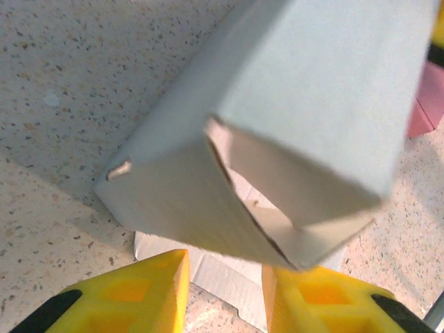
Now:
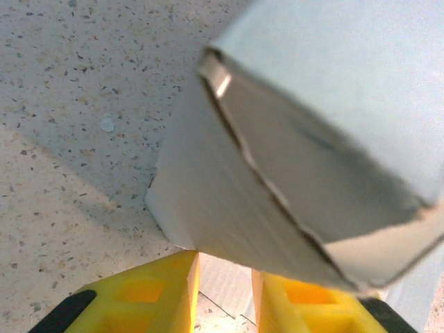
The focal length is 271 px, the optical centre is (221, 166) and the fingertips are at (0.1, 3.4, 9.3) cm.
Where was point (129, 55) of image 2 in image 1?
[72, 33]
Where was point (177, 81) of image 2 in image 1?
[122, 60]
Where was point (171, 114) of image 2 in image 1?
[117, 91]
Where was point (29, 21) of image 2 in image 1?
out of view
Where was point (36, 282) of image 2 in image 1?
out of view
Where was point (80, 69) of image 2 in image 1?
[21, 45]
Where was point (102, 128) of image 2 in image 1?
[46, 103]
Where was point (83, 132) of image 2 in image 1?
[26, 107]
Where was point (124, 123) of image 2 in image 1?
[69, 98]
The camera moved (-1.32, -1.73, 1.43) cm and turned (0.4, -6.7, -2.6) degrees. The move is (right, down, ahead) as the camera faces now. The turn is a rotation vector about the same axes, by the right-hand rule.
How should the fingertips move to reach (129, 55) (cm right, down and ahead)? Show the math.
In image 1: (72, 33)
Lens distortion: small
Corrected for the turn = (72, 33) rotated by (-0.4, 6.7, 2.6) degrees = (117, 37)
Parallax in y = 37 - 55 = -18 px
Pixels from centre = 37 - 166 = -129 px
Depth = (focal length * move down - pixels from centre * move ahead) / parallax = (271 * (-1.73) - (-129) * 1.43) / (-18) = (-468.83 - (-184.47)) / (-18) = -284.36 / (-18) = 15.8 cm
Right of the camera = (x - centre x) * depth / focal length = (129 - 221) * 15.8 / 271 = -5.4 cm
Down from the camera = (y - centre y) * depth / focal length = (55 - 166) * 15.8 / 271 = -6.5 cm
Offset = (right, down, depth) - fingertips = (-5.4, -6.5, 15.8) - (0.1, 3.4, 9.3) = (-5.5, -9.9, 6.5) cm
Would the fingertips close on that exact spot? no
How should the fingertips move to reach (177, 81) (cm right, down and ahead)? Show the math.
In image 1: (122, 60)
Lens distortion: small
Corrected for the turn = (122, 60) rotated by (-0.4, 6.7, 2.6) degrees = (161, 62)
Parallax in y = 62 - 81 = -19 px
Pixels from centre = 62 - 166 = -104 px
Depth = (focal length * move down - pixels from centre * move ahead) / parallax = (271 * (-1.73) - (-104) * 1.43) / (-19) = (-468.83 - (-148.72)) / (-19) = -320.11 / (-19) = 16.8 cm
Right of the camera = (x - centre x) * depth / focal length = (177 - 221) * 16.8 / 271 = -2.7 cm
Down from the camera = (y - centre y) * depth / focal length = (81 - 166) * 16.8 / 271 = -5.3 cm
Offset = (right, down, depth) - fingertips = (-2.7, -5.3, 16.8) - (0.1, 3.4, 9.3) = (-2.8, -8.7, 7.5) cm
Would the fingertips close on that exact spot? no
